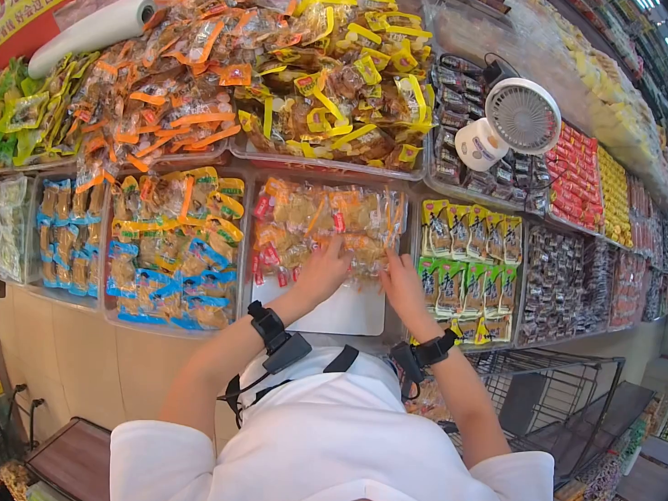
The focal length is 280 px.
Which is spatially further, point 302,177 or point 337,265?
point 302,177

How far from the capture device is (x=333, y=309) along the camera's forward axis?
0.560 meters

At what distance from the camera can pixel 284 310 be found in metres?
0.383

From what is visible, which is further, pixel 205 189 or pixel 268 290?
pixel 268 290

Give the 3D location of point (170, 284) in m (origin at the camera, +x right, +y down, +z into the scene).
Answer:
(-0.291, 0.061, 0.437)

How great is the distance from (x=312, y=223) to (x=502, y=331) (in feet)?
1.613

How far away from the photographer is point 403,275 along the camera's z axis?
435 millimetres

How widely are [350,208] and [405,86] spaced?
0.727 ft

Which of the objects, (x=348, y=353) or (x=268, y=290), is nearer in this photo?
(x=348, y=353)

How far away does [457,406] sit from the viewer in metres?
0.331

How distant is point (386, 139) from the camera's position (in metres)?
0.368

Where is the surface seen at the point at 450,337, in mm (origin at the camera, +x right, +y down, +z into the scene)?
(179, 132, 388)

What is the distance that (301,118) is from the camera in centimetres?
35.3

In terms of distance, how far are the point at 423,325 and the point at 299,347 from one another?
18.8 cm

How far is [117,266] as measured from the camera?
1.362 feet

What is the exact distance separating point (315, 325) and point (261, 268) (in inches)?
5.96

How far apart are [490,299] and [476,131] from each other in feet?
1.169

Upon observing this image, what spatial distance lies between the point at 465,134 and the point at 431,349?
12.80 inches

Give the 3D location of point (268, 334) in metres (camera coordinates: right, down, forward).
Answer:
(-0.088, 0.114, 0.360)

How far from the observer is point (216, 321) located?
0.440 meters

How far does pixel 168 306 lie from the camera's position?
437mm
